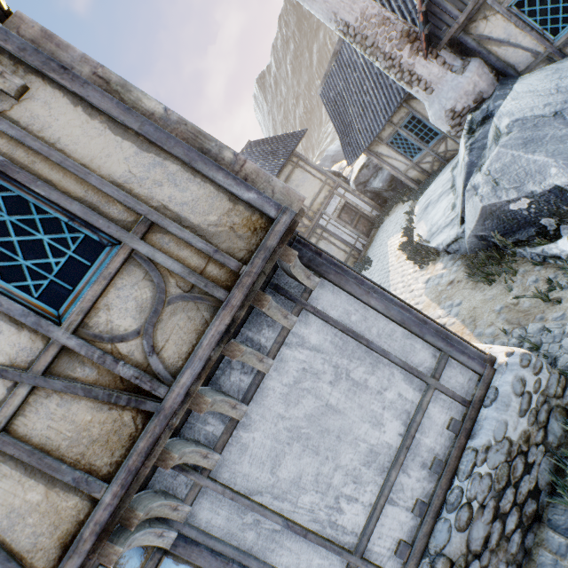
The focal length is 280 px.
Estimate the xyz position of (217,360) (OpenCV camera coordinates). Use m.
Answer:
(-0.67, 0.77, 2.87)

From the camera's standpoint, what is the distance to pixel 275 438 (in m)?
2.92

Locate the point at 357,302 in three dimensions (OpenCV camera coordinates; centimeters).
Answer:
(84, 21, 325)

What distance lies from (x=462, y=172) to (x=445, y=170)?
406 cm

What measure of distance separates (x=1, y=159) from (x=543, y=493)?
612cm

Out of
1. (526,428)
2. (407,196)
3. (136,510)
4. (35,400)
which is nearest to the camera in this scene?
(35,400)

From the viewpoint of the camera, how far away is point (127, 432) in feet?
7.14

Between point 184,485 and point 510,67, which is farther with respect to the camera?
point 510,67

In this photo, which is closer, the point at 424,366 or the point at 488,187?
the point at 424,366

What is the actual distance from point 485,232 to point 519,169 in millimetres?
1444

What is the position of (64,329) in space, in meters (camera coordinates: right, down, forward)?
(-1.67, 0.35, 2.16)

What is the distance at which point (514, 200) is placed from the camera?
16.0 ft

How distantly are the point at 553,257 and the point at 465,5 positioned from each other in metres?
6.06

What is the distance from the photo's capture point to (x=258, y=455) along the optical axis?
2877mm

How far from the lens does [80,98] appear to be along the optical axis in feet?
7.88

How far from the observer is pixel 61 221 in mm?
2268

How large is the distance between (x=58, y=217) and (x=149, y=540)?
288 cm

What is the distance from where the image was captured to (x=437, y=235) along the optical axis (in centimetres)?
781

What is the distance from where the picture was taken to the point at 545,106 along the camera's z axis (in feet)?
16.5

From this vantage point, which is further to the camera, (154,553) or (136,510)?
(154,553)

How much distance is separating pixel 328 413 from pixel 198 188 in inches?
102

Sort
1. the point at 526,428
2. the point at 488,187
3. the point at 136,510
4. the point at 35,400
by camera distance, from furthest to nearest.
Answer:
the point at 488,187, the point at 526,428, the point at 136,510, the point at 35,400

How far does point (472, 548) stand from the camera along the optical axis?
2.93 m
